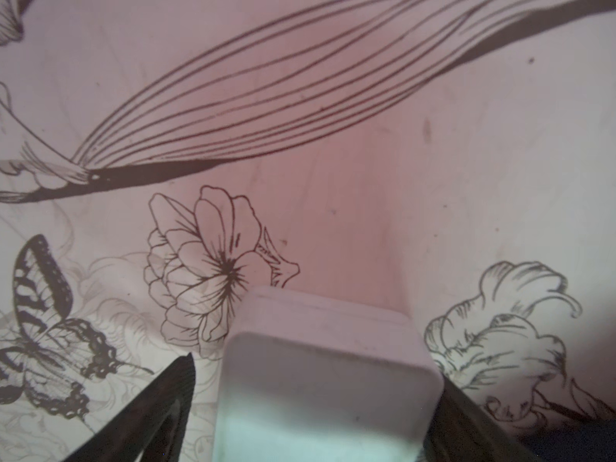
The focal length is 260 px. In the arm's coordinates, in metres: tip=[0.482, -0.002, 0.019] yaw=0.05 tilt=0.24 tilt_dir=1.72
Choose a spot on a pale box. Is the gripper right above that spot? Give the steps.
Pale box: pixel (326, 380)
Where the gripper would land: (299, 375)
Offset right in the picture ~ 0.009 m
Offset up in the picture ~ 0.016 m
Picture right, in the arm's axes = (cos(yaw), sin(yaw)) = (cos(0.05), sin(0.05)) = (0.999, 0.050)
Picture up, in the arm's axes = (-sin(yaw), cos(yaw)) = (-0.050, 0.999)
Move = offset right * picture right + offset up * picture up = 0.009 * (0.999, 0.050) + 0.016 * (-0.050, 0.999) = (0.008, 0.016) m
New position = tip + move = (0.482, -0.002) + (0.008, 0.016) = (0.490, 0.014) m
Distance to move = sqrt(0.008**2 + 0.016**2) = 0.018 m
Lined up (within 0.02 m)? 0.018 < 0.02, so yes
